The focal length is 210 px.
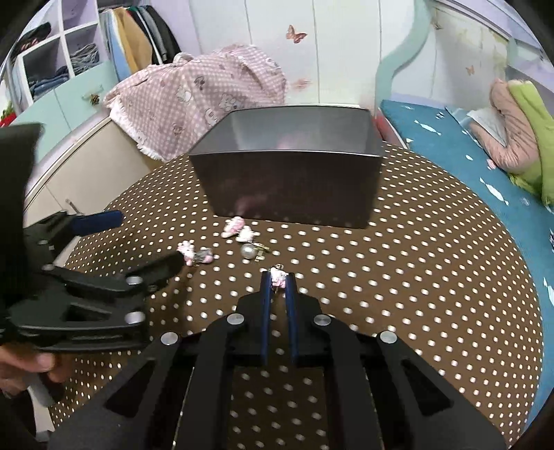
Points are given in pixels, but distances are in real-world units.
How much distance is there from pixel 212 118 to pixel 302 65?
0.81 metres

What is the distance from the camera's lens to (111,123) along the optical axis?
642 millimetres

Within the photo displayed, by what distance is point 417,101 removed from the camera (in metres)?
1.01

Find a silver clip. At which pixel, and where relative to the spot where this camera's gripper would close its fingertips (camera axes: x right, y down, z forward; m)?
[194,254], offset (-0.068, -0.013, 0.032)

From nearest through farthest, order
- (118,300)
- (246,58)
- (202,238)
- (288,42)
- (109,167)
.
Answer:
(118,300) → (202,238) → (109,167) → (246,58) → (288,42)

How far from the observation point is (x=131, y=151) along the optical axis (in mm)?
796

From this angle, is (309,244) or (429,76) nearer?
(309,244)

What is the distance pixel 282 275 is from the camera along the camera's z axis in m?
0.14

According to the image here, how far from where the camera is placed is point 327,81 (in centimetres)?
110.2

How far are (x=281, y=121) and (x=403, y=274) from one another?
0.17 metres

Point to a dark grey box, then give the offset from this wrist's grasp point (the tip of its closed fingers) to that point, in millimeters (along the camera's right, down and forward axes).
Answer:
[294, 173], offset (10, -71, 9)

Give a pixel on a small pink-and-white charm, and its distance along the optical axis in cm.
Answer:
[278, 277], 13.3 cm

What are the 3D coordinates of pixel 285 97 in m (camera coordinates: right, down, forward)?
(0.045, -0.683, 0.991)

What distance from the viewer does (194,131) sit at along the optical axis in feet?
2.19

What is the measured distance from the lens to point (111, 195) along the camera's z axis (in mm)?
725

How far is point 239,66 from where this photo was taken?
2.554ft

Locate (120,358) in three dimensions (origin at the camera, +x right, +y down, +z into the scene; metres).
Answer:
(-0.123, 0.105, 0.109)

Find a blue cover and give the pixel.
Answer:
(467,152)

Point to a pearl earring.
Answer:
(248, 251)

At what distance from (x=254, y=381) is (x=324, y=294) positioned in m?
0.07

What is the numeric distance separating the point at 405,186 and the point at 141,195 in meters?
0.32

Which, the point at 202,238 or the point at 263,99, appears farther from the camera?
the point at 263,99
